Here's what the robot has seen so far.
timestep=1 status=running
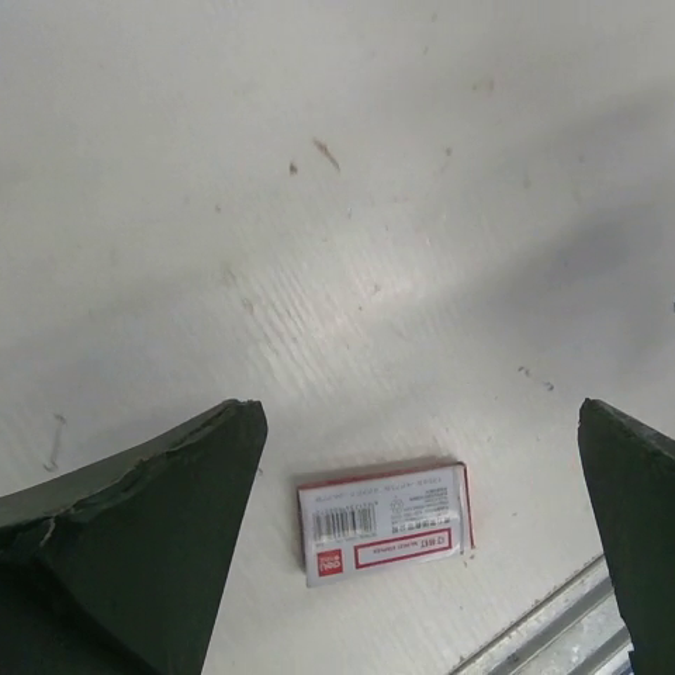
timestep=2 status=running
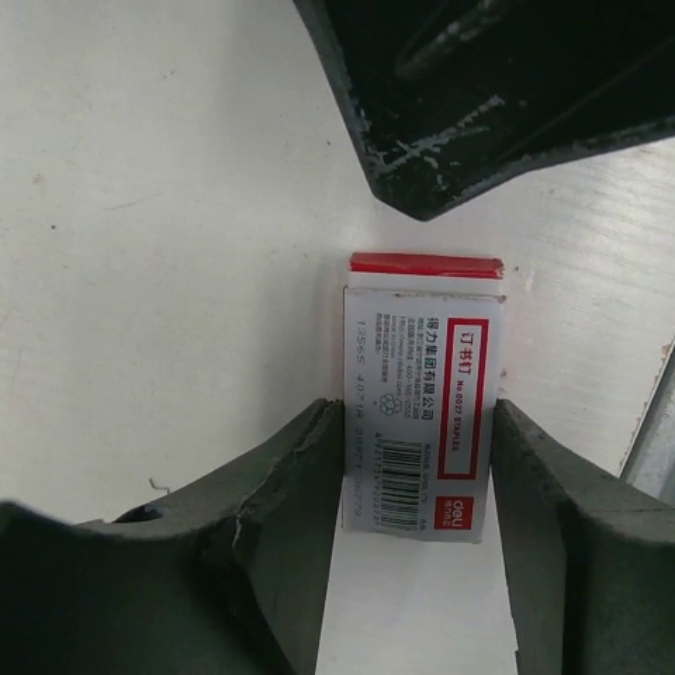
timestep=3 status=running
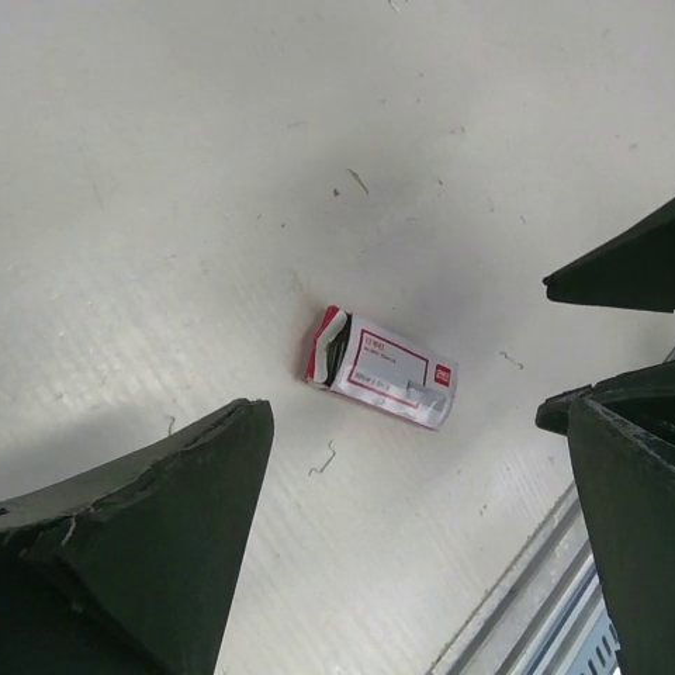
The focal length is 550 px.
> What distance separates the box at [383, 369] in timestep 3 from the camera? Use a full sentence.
The estimated depth of the box at [383, 369] in timestep 3 from the camera is 263 mm.
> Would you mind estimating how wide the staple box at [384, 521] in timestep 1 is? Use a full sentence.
Side to side, the width of the staple box at [384, 521] in timestep 1 is about 38 mm.
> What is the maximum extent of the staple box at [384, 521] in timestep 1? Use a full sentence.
Tip to tip, the staple box at [384, 521] in timestep 1 measures about 71 mm.
